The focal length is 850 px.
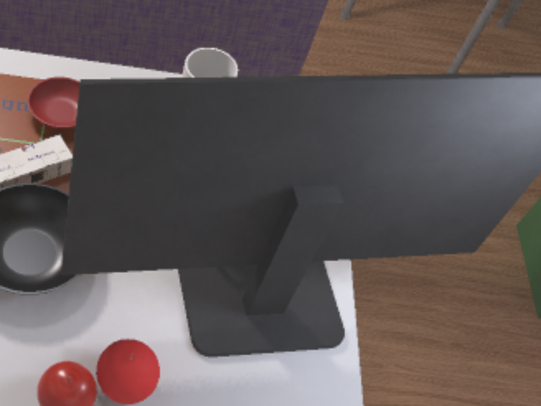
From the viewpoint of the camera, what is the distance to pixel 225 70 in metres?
1.377

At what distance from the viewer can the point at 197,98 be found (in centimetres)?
83.8

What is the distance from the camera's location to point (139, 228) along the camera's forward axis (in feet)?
3.313

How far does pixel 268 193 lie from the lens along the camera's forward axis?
3.311 feet

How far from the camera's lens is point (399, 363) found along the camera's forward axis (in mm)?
2092

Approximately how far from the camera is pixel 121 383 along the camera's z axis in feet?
3.414

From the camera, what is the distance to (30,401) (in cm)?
106.1

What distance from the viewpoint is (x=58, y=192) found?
120.1cm
